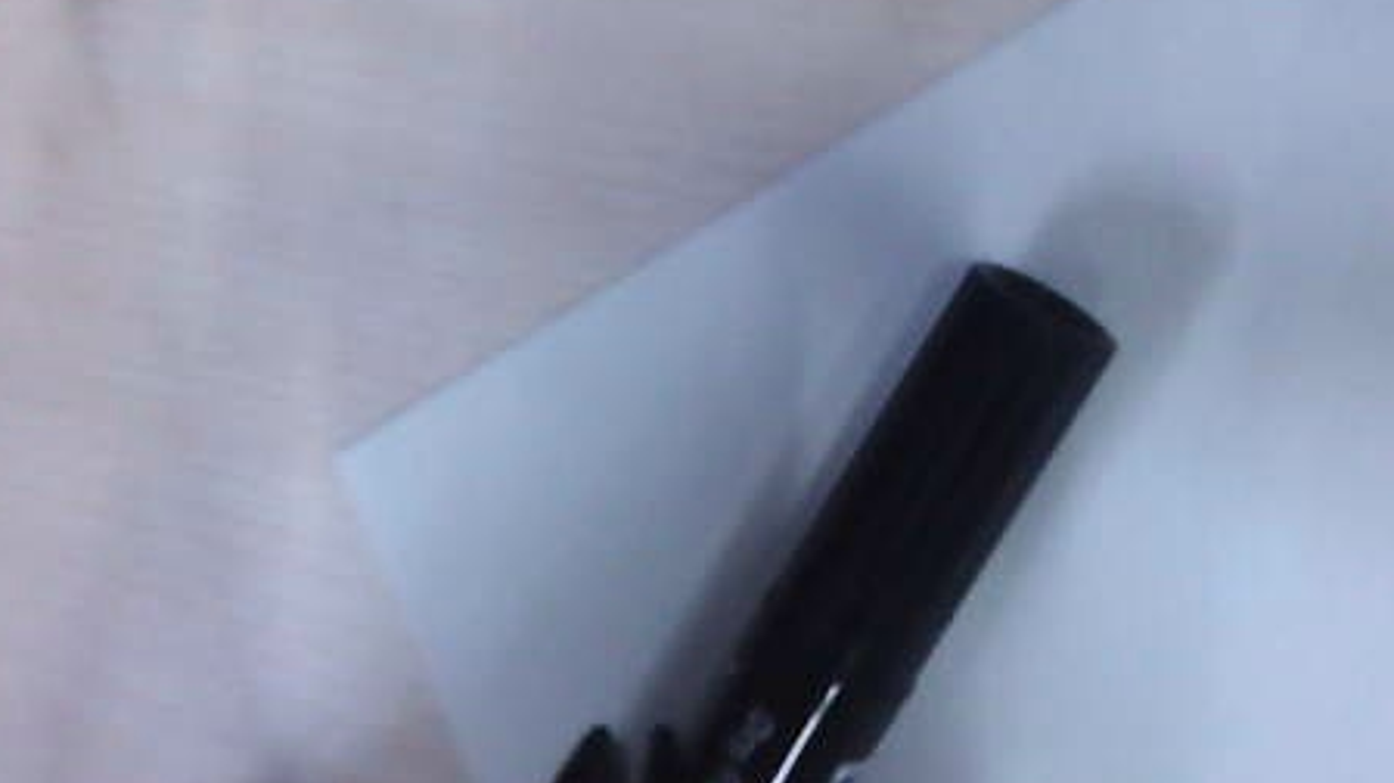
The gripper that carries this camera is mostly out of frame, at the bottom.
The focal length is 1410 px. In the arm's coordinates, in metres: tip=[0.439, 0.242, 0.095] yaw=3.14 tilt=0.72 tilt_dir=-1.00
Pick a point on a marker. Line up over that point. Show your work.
Marker: at (917, 532)
Where the gripper would land: (851, 624)
Gap right in the image ≈ 0.006 m
Gap up in the image ≈ 0.009 m
Image right, in the arm's axes = (cos(yaw), sin(yaw)) = (cos(3.14), sin(3.14)) = (-1.000, 0.002)
Image up, in the arm's axes = (-sin(yaw), cos(yaw)) = (-0.002, -1.000)
Move = gap right × image right + gap up × image up = 0.006 × (-1.000, 0.002) + 0.009 × (-0.002, -1.000) = (-0.006, -0.009) m
New position = tip + move = (0.439, 0.242) + (-0.006, -0.009) = (0.433, 0.233) m
Length of the move = √((-0.006)² + (-0.009)²) = 0.011 m
Lined up before moving (within 0.02 m)? 0.011 < 0.02, so yes
